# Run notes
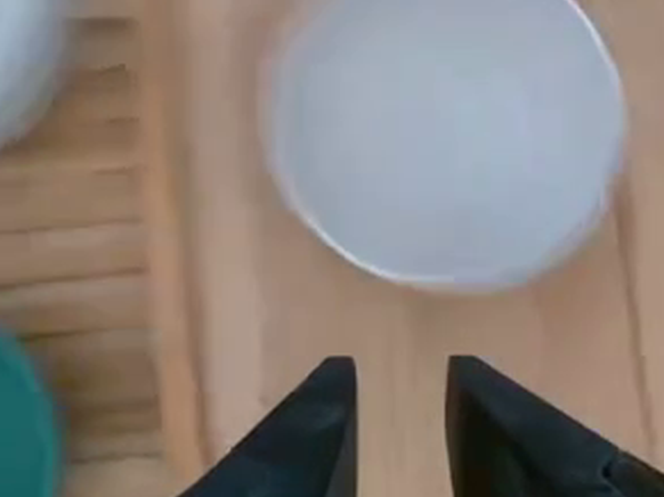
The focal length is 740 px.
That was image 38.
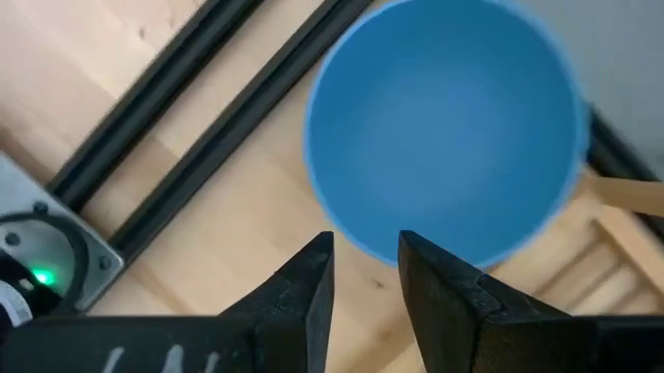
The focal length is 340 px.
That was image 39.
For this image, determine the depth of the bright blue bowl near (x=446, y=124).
approx. 0.226 m
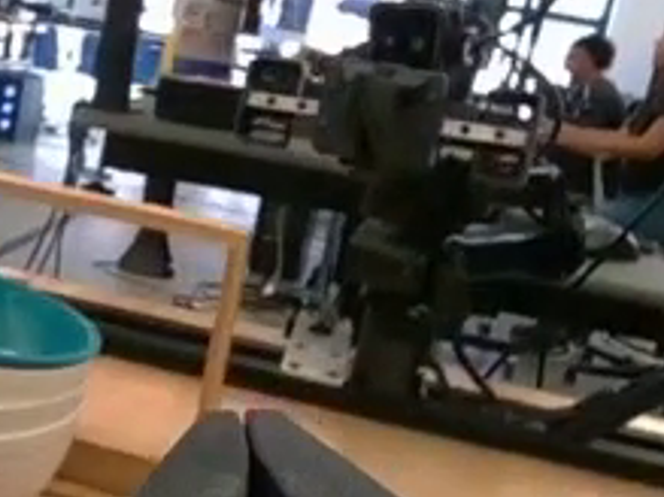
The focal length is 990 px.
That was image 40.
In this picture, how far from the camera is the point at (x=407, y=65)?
approx. 0.648 m
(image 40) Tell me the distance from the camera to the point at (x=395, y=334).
approx. 0.781 m
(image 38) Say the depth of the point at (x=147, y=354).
approx. 0.368 m
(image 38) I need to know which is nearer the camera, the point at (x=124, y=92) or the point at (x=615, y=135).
the point at (x=615, y=135)
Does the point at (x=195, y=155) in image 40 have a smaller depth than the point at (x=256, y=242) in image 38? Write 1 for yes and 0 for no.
0
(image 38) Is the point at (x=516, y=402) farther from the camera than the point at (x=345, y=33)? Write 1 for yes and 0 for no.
0
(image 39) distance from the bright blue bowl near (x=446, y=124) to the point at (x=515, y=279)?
approx. 0.138 m
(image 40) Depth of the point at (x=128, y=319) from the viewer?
approx. 0.825 m
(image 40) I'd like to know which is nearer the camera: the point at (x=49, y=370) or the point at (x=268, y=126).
the point at (x=49, y=370)
